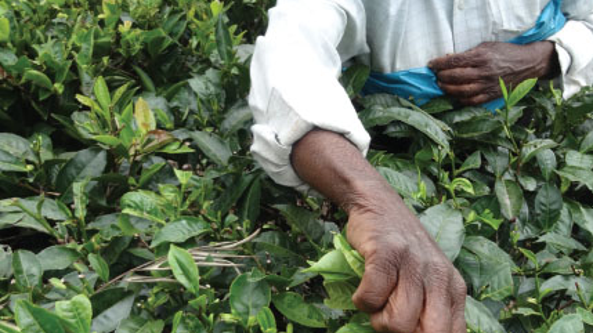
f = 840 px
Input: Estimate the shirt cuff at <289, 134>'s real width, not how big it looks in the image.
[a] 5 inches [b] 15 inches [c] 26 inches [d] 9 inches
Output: [a] 5 inches
